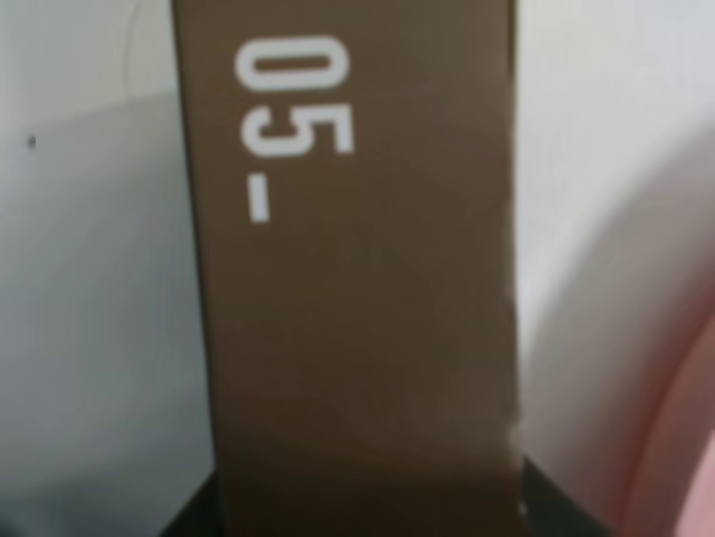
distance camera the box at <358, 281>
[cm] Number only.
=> 6.9
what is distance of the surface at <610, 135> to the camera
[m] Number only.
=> 0.157
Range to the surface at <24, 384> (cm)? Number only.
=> 13.7
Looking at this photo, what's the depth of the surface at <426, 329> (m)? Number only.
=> 0.070
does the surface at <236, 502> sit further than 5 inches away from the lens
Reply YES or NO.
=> NO
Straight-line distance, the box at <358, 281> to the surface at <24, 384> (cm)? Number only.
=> 9.8
